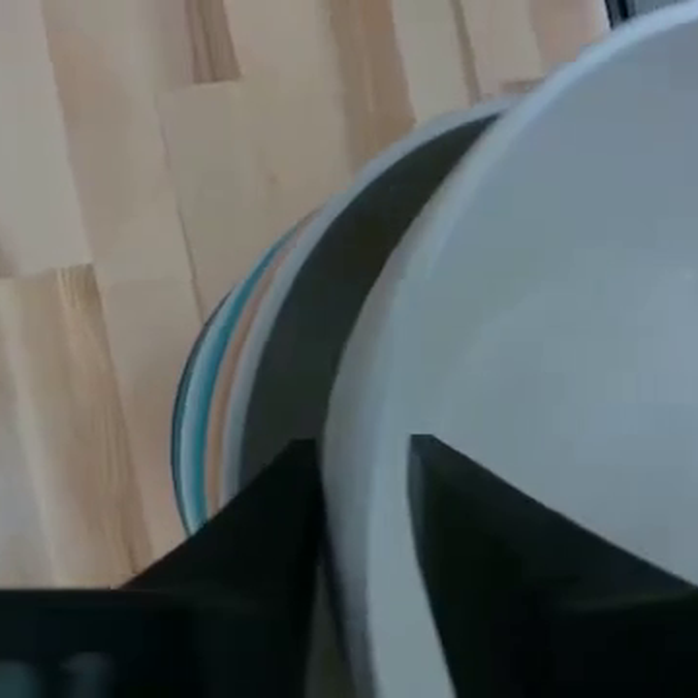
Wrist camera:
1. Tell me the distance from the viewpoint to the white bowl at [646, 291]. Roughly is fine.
around 144 mm
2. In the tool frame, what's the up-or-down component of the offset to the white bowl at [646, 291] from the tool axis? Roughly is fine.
up: 20 mm
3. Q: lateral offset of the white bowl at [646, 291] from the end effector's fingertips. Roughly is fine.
right: 69 mm
